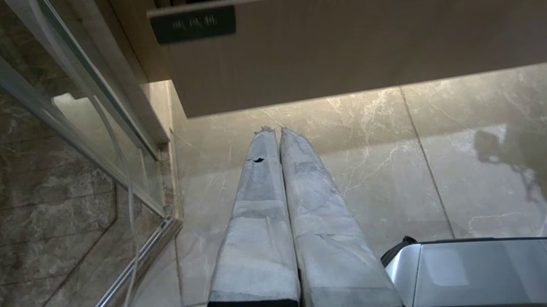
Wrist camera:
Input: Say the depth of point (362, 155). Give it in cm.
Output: Approx. 86.4 centimetres.
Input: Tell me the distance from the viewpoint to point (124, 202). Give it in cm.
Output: Approx. 76.1 centimetres.
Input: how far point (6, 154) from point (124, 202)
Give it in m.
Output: Approx. 0.310 metres.
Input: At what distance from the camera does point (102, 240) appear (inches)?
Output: Approx. 28.1 inches.
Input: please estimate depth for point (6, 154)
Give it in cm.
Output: Approx. 78.2 centimetres.
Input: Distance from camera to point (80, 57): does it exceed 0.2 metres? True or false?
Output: True.
